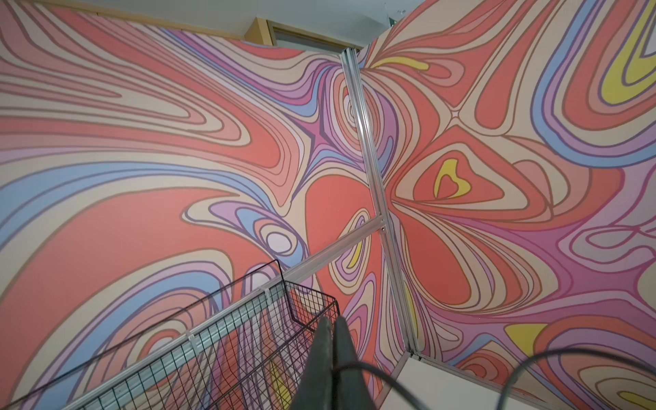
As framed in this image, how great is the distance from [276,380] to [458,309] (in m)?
0.535

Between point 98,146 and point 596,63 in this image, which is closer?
point 98,146

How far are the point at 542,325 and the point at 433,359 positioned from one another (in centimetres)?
36.6

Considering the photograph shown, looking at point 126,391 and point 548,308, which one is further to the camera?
point 548,308

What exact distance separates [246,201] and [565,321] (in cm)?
75.0

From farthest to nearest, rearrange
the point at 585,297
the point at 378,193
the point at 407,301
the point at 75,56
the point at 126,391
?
the point at 407,301
the point at 378,193
the point at 585,297
the point at 75,56
the point at 126,391

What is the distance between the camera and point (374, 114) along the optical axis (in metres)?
0.709

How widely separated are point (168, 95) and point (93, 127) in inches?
4.67

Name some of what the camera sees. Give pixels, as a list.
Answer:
- thin black cable [361, 365]

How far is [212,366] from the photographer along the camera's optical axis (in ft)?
1.350

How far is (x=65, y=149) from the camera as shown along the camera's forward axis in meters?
0.317

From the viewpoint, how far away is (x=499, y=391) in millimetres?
605

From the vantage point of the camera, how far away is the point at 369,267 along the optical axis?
0.730m

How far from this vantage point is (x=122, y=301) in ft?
1.120

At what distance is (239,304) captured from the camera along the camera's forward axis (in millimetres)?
410

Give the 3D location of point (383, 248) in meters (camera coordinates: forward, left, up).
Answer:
(0.782, -0.183, -0.152)

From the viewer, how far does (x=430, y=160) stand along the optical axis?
62.6cm

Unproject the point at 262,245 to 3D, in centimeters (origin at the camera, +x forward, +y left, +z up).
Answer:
(50.0, 14.7, -9.0)
